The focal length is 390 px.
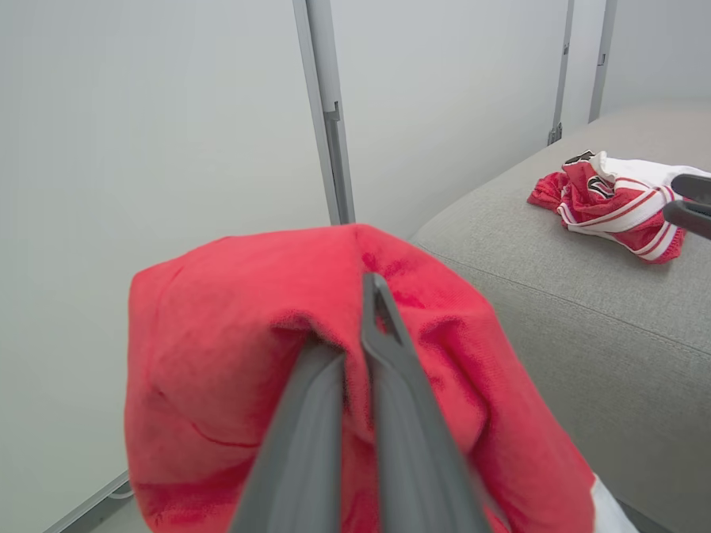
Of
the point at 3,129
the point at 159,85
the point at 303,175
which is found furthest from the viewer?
the point at 303,175

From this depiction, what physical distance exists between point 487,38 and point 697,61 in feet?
2.27

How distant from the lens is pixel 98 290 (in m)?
0.50

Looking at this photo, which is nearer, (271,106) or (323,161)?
(271,106)

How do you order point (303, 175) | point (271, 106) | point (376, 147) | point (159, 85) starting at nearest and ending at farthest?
point (159, 85), point (271, 106), point (303, 175), point (376, 147)

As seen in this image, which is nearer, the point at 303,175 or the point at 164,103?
the point at 164,103

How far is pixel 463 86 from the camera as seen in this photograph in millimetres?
948

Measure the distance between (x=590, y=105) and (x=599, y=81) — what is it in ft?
0.29

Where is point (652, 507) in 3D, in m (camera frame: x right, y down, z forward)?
(0.312, 0.254, 0.391)

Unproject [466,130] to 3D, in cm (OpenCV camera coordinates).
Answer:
(29.5, -36.5, 102.1)

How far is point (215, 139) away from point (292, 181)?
0.491 feet

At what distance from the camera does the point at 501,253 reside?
480mm

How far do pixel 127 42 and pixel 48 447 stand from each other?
524 millimetres

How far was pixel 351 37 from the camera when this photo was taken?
0.67 meters

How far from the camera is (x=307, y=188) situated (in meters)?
0.70

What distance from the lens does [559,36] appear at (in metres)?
1.25

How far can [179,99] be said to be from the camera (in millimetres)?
503

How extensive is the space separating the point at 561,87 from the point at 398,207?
0.97 m

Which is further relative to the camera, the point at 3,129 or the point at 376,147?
the point at 376,147

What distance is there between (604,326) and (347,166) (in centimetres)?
52.8

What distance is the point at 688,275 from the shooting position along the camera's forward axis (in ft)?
1.23

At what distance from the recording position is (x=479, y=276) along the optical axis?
1.575 feet

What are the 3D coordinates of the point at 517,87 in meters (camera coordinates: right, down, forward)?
(0.490, -0.545, 1.148)
